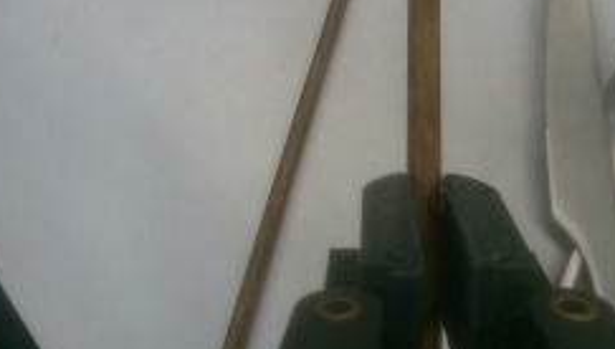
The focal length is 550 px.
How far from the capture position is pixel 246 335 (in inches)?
6.82

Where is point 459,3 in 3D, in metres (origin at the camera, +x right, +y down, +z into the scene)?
(0.051, -0.058, 0.181)

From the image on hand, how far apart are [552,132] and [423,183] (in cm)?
8.9

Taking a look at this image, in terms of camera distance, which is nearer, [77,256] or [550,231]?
[550,231]

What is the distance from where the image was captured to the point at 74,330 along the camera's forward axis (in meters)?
0.19

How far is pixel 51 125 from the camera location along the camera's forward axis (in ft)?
0.67

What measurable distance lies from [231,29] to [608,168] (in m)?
0.13

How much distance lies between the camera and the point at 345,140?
17.9 centimetres

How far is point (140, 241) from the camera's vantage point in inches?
7.39

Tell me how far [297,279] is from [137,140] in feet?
0.24

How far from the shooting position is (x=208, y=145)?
0.622ft

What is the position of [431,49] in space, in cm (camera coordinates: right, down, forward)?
(2.0, -2.0, 8.6)

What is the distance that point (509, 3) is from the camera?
17.7cm

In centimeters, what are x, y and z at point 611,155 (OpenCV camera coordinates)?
(9.0, -0.6, 15.3)

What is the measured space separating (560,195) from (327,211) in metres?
0.07

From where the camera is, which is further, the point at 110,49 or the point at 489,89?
the point at 110,49

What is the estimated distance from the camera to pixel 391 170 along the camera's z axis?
0.17 m

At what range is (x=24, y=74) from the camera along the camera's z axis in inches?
8.32

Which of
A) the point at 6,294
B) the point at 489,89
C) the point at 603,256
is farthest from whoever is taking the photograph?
the point at 6,294

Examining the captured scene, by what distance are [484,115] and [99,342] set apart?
0.467 ft

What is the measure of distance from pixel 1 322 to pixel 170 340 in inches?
3.36

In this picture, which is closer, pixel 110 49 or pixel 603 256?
pixel 603 256

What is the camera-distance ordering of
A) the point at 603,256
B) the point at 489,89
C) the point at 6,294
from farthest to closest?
the point at 6,294 > the point at 489,89 > the point at 603,256
